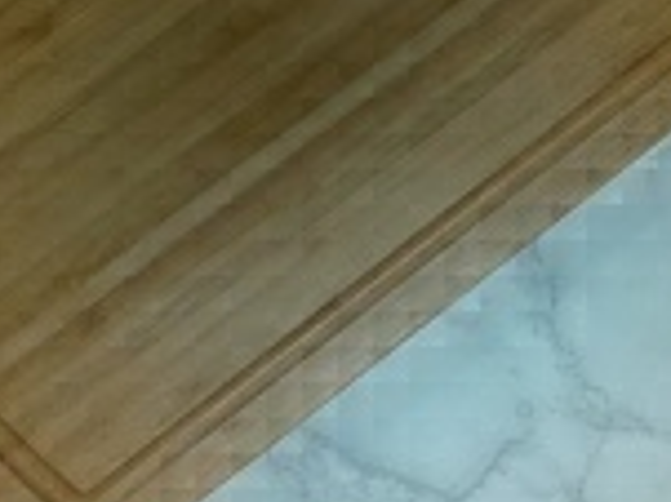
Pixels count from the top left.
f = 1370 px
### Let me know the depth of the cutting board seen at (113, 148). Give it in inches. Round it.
roughly 17 in

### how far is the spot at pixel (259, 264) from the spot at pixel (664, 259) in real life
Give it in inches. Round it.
roughly 5 in

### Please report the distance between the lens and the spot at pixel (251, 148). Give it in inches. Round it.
roughly 17 in

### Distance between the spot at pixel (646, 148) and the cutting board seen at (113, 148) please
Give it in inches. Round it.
roughly 7 in

